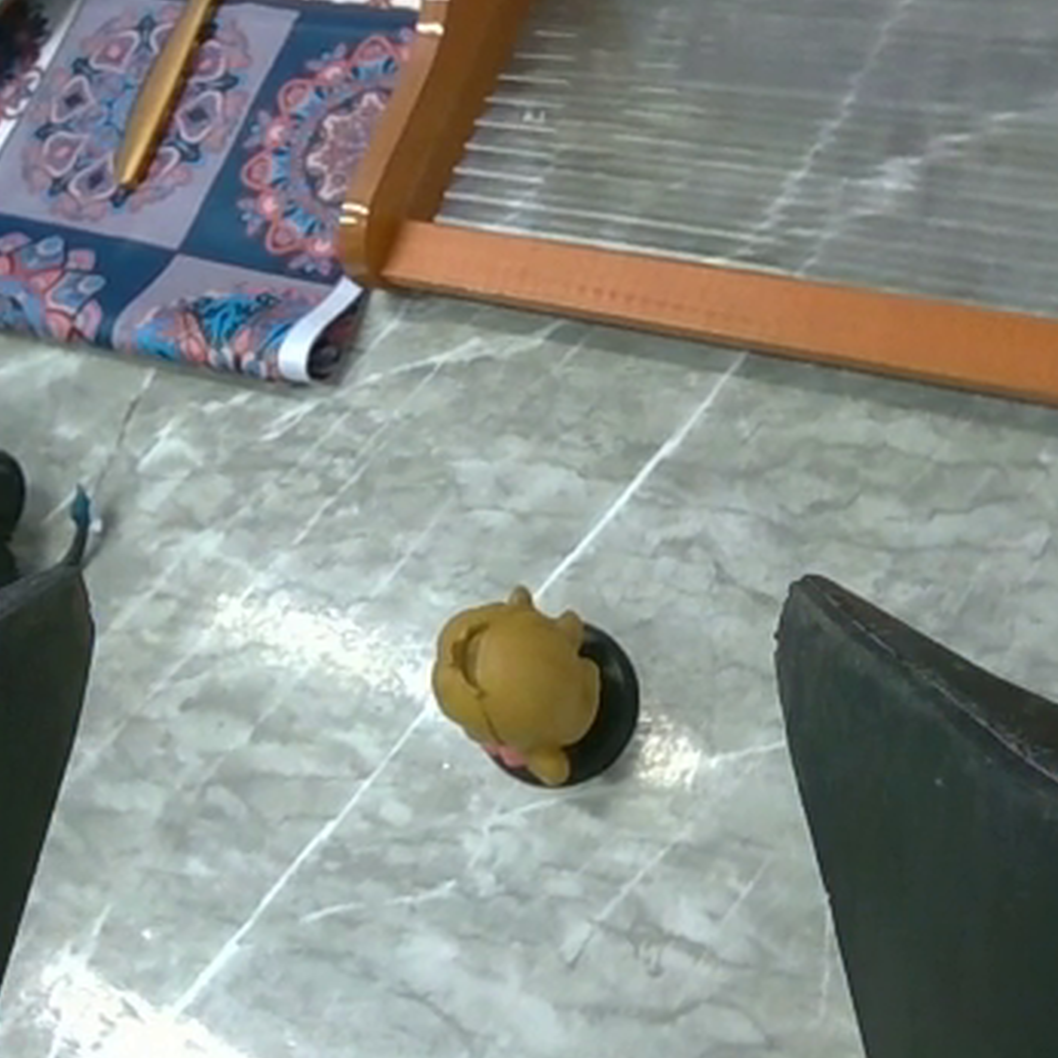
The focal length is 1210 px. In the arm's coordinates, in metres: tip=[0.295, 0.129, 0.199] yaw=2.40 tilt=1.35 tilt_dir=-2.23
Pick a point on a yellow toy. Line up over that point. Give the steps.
Yellow toy: pixel (536, 686)
Where the gripper would land: (704, 833)
Gap right in the picture ≈ -0.029 m
Gap up in the picture ≈ 0.027 m
Picture right, in the arm's axes = (cos(yaw), sin(yaw)) = (cos(2.40), sin(2.40)) = (-0.737, 0.675)
Picture up, in the arm's axes = (-sin(yaw), cos(yaw)) = (-0.675, -0.737)
Move = gap right × picture right + gap up × picture up = -0.029 × (-0.737, 0.675) + 0.027 × (-0.675, -0.737) = (0.003, -0.039) m
Target = tip + move = (0.295, 0.129) + (0.003, -0.039) = (0.298, 0.090) m
Distance to move = √(0.003² + (-0.039)²) = 0.039 m
Already lined up (within 0.02 m)? 0.039 ≥ 0.02, so no
